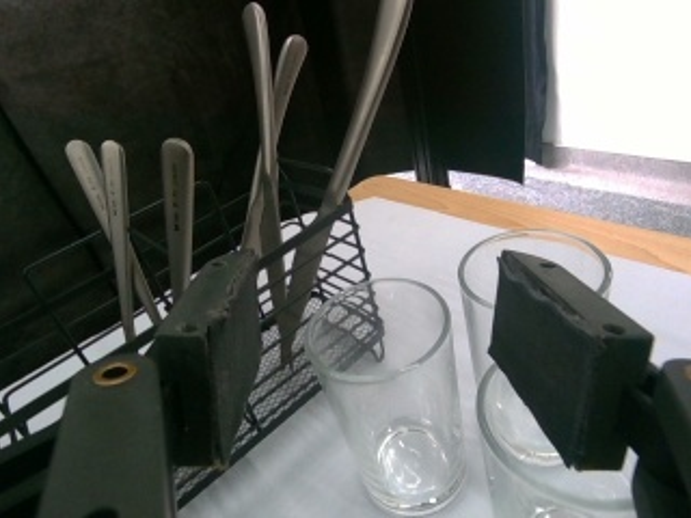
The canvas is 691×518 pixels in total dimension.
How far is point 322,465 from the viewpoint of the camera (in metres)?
0.274

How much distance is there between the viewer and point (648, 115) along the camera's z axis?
1.541 metres

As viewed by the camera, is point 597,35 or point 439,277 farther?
point 597,35

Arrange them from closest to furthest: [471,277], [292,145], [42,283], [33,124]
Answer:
1. [471,277]
2. [33,124]
3. [42,283]
4. [292,145]

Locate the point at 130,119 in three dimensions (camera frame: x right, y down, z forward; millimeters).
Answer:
(-485, -315, 1041)

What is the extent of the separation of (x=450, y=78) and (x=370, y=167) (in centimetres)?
36.9

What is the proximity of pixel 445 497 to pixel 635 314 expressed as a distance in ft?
0.597

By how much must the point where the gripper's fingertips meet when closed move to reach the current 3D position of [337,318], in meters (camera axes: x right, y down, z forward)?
(-0.010, 0.020, 0.111)

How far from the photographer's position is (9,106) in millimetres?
911

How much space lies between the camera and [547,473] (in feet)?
0.441

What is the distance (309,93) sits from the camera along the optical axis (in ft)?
4.400

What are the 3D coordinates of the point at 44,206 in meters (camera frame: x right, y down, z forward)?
(-0.654, -0.115, 0.996)

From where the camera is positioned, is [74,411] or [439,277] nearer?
[74,411]

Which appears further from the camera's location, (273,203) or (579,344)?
(273,203)

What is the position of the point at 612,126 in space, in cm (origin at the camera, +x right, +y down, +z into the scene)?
(93.2, -46.5, 165.0)

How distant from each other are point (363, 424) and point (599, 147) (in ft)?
6.048

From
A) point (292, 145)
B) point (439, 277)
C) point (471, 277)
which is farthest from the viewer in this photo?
point (292, 145)

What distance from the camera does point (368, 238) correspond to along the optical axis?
1.549 feet

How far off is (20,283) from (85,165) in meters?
0.949

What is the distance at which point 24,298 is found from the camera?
3.300 ft

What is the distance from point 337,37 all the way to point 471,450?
1.327 metres

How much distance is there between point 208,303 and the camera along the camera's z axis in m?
0.080

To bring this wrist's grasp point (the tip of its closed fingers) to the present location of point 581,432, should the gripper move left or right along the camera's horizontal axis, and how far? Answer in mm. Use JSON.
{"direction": "right", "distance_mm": 31}

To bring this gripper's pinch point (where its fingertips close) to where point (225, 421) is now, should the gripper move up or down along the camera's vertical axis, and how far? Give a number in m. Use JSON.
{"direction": "down", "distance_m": 0.019}

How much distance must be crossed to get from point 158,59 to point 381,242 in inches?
33.04

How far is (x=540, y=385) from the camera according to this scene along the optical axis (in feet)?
0.279

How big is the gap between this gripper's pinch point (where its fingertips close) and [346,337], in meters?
0.121
